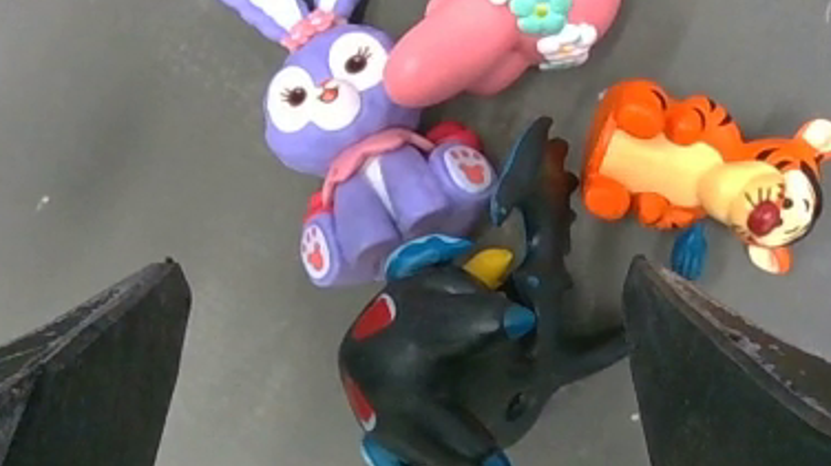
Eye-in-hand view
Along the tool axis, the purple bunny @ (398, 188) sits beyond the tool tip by 1.1 inches.
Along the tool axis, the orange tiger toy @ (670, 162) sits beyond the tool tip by 1.3 inches.
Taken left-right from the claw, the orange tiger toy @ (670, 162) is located 2.1 inches to the right.
